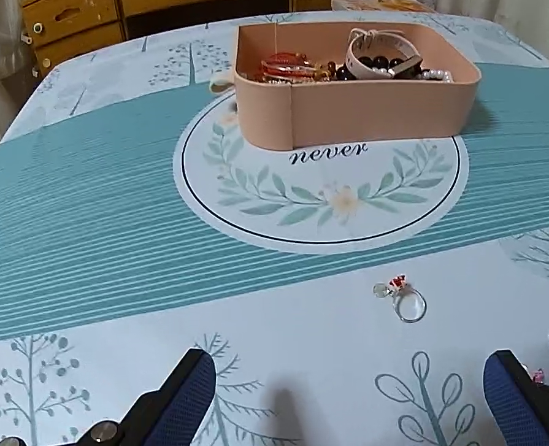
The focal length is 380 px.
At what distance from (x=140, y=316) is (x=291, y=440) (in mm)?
94

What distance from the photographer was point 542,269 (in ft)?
0.553

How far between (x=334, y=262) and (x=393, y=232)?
38mm

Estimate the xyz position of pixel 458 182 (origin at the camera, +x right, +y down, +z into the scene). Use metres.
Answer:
(0.115, -0.028, 0.218)

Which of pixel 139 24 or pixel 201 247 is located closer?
pixel 201 247

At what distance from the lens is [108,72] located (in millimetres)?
388

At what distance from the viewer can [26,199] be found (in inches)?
9.96

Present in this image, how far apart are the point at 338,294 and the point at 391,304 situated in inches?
1.01

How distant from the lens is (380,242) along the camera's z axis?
192 millimetres

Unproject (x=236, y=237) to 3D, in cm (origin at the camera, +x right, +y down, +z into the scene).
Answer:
(-2.1, 0.7, 20.3)

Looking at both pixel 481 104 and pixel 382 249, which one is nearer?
pixel 382 249

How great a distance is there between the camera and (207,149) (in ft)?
0.849

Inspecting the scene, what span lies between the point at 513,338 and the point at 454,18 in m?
0.509

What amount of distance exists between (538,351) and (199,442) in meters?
0.160

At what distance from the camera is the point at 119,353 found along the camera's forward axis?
163 millimetres

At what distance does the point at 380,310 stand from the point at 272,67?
0.758 feet

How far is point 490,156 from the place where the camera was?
235 mm

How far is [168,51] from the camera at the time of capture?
1.322 feet

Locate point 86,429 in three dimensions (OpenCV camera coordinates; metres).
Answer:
(-0.091, 0.090, 0.139)

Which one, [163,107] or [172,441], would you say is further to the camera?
[163,107]

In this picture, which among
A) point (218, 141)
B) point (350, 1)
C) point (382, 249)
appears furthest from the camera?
point (350, 1)

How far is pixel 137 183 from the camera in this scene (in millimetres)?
244

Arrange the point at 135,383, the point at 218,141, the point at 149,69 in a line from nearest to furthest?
the point at 135,383
the point at 218,141
the point at 149,69
